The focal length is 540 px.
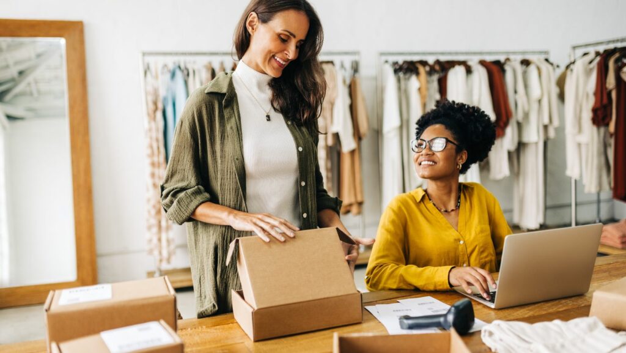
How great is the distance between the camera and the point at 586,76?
4520 mm

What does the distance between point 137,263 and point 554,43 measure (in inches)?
183

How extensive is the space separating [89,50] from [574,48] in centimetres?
421

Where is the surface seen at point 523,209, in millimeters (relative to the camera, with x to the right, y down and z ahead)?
(1948, 305, 4969)

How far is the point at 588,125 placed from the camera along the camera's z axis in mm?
4535

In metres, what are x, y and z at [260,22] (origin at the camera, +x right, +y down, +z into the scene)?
(-0.16, -0.47, 1.66)

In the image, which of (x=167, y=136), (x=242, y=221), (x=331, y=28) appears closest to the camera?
(x=242, y=221)

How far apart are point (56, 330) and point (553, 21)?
579 cm

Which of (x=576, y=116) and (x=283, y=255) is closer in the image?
(x=283, y=255)

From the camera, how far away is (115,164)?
4.22 metres

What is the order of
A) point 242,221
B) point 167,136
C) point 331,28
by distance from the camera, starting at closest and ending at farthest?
point 242,221 → point 167,136 → point 331,28

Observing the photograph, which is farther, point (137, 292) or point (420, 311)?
point (420, 311)

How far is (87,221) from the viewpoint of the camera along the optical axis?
13.4 ft

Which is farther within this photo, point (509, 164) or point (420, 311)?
point (509, 164)

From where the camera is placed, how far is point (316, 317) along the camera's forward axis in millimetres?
1269

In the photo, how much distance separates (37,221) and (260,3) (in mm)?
3212

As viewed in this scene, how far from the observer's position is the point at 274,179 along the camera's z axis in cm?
170

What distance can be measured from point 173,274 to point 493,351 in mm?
3419

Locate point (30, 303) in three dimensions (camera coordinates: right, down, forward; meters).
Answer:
(-2.06, 0.93, 3.91)

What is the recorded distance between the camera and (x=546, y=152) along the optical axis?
5164 mm

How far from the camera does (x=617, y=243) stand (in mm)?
4312

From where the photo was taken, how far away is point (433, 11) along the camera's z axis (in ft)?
16.6

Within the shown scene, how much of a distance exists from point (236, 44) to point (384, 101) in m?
2.78
